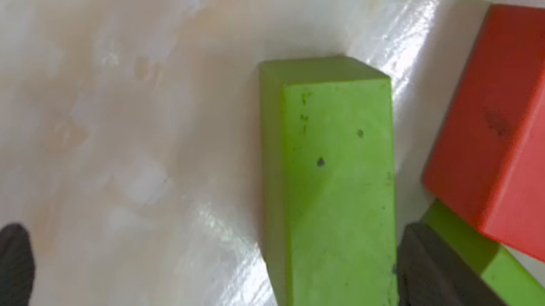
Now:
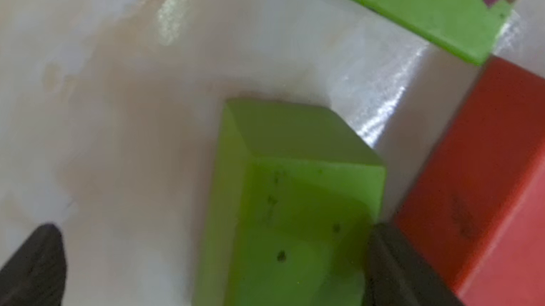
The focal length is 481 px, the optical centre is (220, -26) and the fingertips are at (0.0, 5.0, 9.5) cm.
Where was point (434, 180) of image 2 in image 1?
[466, 104]
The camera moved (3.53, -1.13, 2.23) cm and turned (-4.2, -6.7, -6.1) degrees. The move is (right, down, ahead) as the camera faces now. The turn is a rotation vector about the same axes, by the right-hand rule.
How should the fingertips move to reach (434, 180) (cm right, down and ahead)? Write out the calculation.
Same point in image 1: (466, 104)
Lens distortion: small
With the camera's turn undone = (466, 104) rotated by (4.2, 6.7, 6.1) degrees = (521, 104)
Disparity in x = 521 - 434 = 87 px
Pixels from centre = 521 - 220 = 301 px
Depth = (focal length * move right - pixels from centre * move ahead) / disparity = (481 * 3.53 - 301 * 2.23) / 87 = (1697.93 - 671.23) / 87 = 1026.7 / 87 = 11.8 cm
Right of the camera ~ 5.3 cm
Down from the camera ~ 4.7 cm
From the fingertips = (right, down, depth) - fingertips = (5.3, 4.7, 11.8) - (0.0, 5.0, 9.5) = (5.3, -0.3, 2.3) cm
If I closed now, would that point be between the fingertips? no
